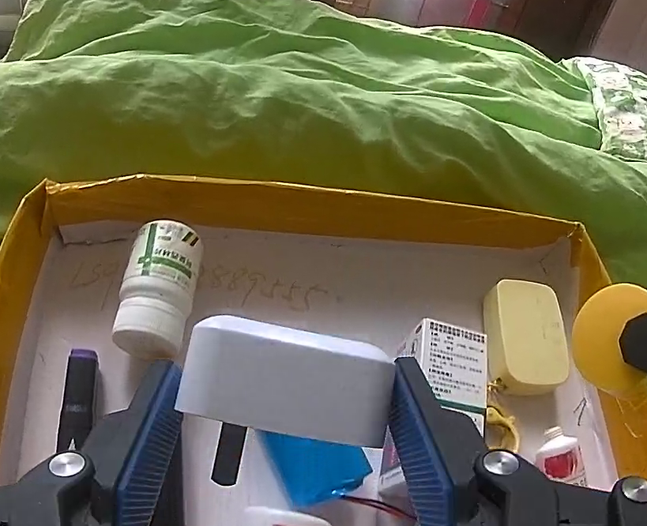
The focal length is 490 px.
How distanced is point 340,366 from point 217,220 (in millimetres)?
156

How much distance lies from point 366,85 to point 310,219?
6.72 inches

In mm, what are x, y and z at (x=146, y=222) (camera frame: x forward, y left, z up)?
(234, 89, 20)

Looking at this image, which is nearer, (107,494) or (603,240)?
(107,494)

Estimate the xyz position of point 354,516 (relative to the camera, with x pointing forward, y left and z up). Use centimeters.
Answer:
(18.9, -1.5, -10.9)

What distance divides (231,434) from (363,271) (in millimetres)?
156

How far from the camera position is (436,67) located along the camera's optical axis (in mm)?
396

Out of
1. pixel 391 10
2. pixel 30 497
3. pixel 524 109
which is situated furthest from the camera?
pixel 391 10

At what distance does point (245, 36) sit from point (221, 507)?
35.1 cm

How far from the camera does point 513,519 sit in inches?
2.61

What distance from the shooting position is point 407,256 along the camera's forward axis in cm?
27.1

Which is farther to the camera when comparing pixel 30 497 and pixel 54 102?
pixel 54 102

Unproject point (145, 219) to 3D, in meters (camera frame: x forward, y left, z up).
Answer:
(0.232, 0.089, 0.022)

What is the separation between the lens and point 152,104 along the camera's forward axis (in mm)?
241

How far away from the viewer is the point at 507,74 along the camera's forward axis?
1.299 feet

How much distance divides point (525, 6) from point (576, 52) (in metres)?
0.167

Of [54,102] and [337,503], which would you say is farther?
[54,102]

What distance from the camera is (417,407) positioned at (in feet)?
0.324

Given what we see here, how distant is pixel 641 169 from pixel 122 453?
0.365 metres

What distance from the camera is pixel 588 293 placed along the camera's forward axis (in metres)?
0.267

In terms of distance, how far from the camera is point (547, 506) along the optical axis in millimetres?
68

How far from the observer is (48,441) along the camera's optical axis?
0.169 metres

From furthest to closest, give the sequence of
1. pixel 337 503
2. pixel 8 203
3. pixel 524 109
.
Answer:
pixel 524 109 → pixel 8 203 → pixel 337 503
